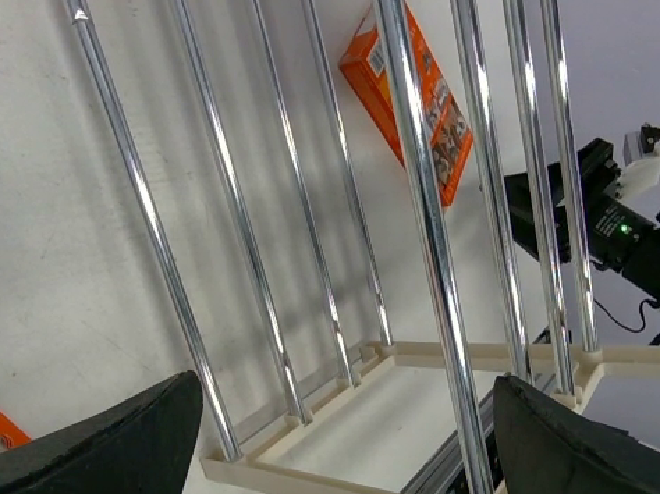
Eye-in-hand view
<question>If the gripper visits the metal rail at <170, 273> and then comes home, is the outward part of the trip rightward as seen from the wrist camera?</question>
<answer>no</answer>
<question>Is the pixel column number of the metal rail at <170, 273> lower than that of the image's centre column?</question>
<answer>yes</answer>
